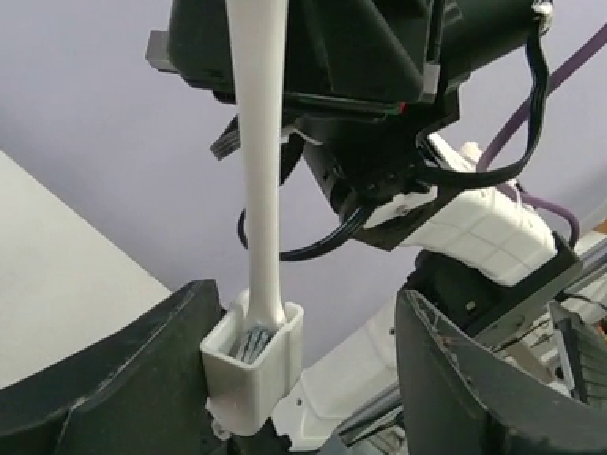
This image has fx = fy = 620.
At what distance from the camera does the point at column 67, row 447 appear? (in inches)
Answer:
2.6in.
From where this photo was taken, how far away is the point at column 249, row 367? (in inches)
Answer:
5.0in.
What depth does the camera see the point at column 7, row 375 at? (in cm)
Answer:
58.5cm.
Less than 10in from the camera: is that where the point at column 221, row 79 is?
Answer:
Yes.
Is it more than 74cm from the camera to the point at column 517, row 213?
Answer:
No.
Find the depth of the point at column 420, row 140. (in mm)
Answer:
298mm.
